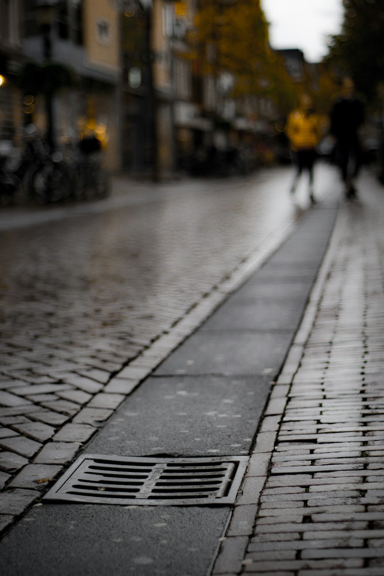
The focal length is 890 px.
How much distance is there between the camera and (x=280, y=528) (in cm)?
253

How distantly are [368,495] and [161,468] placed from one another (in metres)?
0.78

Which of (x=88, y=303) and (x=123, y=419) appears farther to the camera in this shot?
(x=88, y=303)

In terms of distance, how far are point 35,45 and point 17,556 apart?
25.9 m

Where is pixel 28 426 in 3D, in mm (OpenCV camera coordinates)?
(-669, 568, 3641)

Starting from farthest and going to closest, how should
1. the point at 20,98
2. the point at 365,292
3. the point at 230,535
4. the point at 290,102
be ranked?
the point at 290,102, the point at 20,98, the point at 365,292, the point at 230,535

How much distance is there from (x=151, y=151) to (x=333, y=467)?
26808mm

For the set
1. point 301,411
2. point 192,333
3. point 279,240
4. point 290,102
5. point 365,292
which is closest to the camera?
point 301,411

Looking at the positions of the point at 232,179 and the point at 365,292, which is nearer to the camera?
the point at 365,292

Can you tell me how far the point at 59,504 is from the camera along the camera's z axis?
9.29 feet

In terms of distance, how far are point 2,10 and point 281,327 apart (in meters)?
20.8

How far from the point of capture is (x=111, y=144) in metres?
34.3

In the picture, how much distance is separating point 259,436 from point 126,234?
861 cm

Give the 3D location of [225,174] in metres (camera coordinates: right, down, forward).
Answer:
(1.25, -4.22, 33.19)

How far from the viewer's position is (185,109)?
1881 inches

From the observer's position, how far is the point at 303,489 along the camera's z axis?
2.82m

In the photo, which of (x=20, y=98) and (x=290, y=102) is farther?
(x=290, y=102)

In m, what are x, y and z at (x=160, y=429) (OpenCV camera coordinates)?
(-0.13, 0.56, 3.56)

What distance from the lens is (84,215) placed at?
14781mm

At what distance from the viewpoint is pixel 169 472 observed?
3117 mm

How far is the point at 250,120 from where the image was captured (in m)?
63.8

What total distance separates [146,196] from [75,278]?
12.9m

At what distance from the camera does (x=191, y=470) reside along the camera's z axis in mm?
3131
